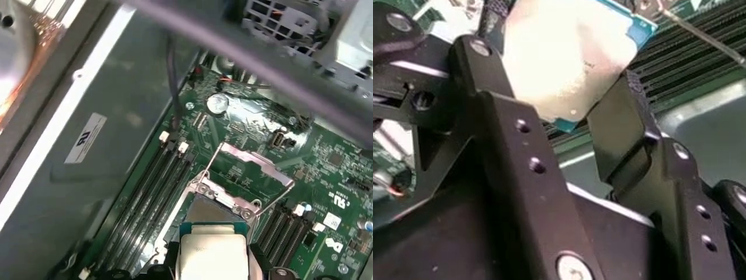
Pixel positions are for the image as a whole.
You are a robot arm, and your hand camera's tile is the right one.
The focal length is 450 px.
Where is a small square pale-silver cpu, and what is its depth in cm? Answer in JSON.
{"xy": [571, 57], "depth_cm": 14.6}
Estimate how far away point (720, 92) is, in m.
0.24
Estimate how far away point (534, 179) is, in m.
0.08
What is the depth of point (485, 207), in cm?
7.4
